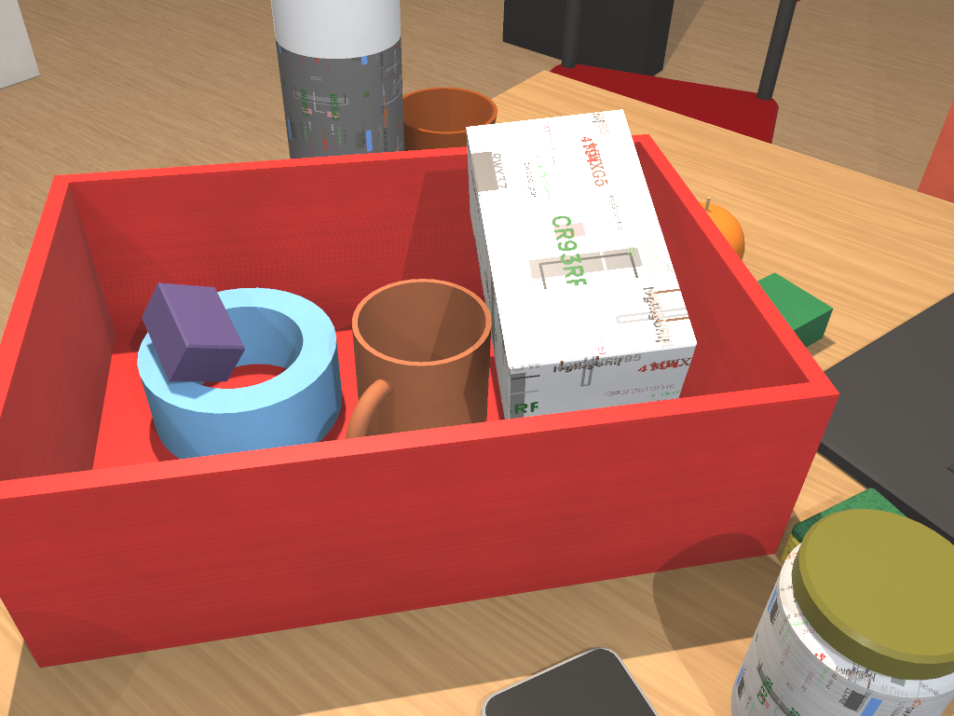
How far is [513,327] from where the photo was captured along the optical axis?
0.417 metres

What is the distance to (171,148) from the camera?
7.874 ft

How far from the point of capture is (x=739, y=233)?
0.637m

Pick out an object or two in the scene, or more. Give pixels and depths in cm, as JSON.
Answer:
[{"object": "mug", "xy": [420, 336], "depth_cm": 52.7}, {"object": "box", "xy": [574, 267], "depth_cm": 43.5}]

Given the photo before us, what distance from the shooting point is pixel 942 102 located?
9.047ft

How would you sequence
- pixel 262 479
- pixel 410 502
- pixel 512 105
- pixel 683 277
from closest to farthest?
pixel 262 479 → pixel 410 502 → pixel 683 277 → pixel 512 105

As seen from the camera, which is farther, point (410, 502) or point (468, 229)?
point (468, 229)

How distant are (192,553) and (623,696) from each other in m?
0.207

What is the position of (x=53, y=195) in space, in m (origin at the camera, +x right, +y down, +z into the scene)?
(-0.248, -0.095, 0.519)

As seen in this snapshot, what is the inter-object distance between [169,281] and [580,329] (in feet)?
1.016

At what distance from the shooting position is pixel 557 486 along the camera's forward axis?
0.410 m

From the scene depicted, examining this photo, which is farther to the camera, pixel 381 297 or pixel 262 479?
pixel 381 297

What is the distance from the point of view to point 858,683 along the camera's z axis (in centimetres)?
32.3

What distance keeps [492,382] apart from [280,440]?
0.475 ft

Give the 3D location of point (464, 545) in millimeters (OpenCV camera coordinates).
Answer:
(-6, 90, 426)

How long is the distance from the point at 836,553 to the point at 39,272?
1.325ft

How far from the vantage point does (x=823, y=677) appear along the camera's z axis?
1.090 feet

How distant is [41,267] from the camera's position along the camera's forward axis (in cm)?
46.5
